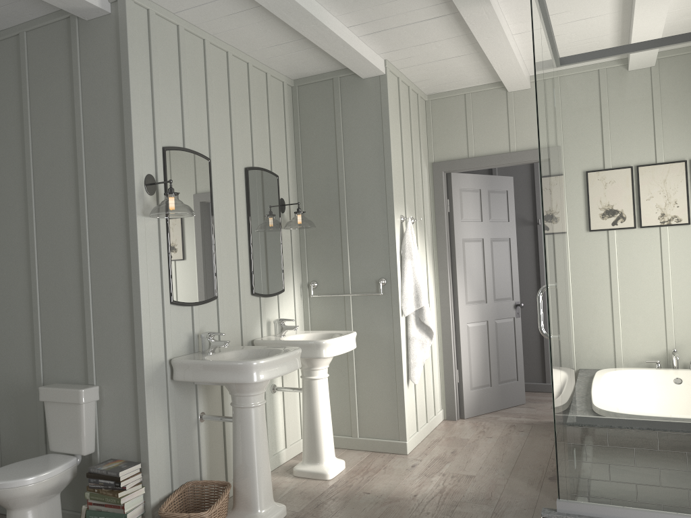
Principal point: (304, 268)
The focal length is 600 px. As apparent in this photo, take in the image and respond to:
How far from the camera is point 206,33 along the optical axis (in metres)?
3.56

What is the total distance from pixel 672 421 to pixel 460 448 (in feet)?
8.28

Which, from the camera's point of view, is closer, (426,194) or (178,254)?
(178,254)

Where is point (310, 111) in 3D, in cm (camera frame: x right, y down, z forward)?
(5, -118, 449)

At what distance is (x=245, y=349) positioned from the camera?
11.2ft

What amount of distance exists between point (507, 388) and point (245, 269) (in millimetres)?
2893

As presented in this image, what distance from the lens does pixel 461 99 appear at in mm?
4987

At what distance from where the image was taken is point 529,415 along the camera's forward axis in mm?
5072

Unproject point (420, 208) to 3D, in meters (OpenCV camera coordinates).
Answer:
(0.94, -0.49, 4.81)

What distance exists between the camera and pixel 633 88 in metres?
1.90

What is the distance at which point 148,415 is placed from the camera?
2964mm

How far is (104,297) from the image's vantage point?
10.1 feet

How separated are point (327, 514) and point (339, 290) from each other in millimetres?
1666

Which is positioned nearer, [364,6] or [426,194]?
[364,6]

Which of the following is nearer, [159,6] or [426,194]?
[159,6]

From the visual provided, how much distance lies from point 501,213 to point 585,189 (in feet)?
11.6

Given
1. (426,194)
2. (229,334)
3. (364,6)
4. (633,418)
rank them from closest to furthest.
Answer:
1. (633,418)
2. (364,6)
3. (229,334)
4. (426,194)

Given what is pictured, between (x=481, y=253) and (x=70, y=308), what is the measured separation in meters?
3.49

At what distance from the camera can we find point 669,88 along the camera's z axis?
1857 mm

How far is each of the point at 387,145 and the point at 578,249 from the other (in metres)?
2.40

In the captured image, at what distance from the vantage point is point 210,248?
3.48m

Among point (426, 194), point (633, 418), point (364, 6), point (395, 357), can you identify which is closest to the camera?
point (633, 418)

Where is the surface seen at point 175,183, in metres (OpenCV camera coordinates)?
(-0.69, -0.46, 3.23)
